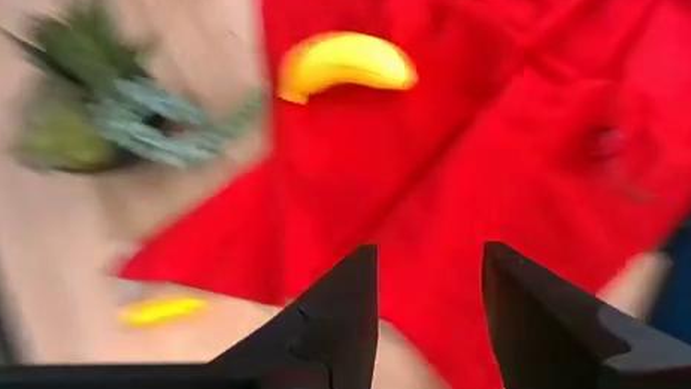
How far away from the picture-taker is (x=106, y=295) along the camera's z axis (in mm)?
397

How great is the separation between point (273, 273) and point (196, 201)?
0.293 feet

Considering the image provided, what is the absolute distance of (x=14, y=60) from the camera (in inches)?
18.72

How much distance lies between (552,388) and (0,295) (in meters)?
0.483

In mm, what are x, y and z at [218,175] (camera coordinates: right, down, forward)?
(-98, -15, 386)

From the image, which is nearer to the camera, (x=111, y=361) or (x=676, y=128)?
(x=676, y=128)

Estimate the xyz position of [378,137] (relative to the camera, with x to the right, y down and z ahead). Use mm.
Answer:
(24, -41, 346)

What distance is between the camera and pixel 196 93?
1.336ft

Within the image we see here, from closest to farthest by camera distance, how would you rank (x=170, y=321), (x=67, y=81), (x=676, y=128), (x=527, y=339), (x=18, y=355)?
(x=527, y=339) < (x=676, y=128) < (x=67, y=81) < (x=170, y=321) < (x=18, y=355)

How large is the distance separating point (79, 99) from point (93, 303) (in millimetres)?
163

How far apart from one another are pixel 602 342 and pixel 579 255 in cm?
26.4

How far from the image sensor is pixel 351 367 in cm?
7.3

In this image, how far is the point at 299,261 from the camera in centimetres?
34.8

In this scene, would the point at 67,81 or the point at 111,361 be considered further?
the point at 111,361

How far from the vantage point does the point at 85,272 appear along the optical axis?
1.336 ft

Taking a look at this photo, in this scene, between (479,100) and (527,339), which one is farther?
(479,100)

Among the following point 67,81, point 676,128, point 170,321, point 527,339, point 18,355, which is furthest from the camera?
point 18,355

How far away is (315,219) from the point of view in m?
0.350

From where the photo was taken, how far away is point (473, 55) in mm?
335

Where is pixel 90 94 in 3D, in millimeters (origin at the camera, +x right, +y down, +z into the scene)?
(-170, -67, 336)

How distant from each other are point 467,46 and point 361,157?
4.34 inches

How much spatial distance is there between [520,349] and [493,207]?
240mm

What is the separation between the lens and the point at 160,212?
1.300 feet
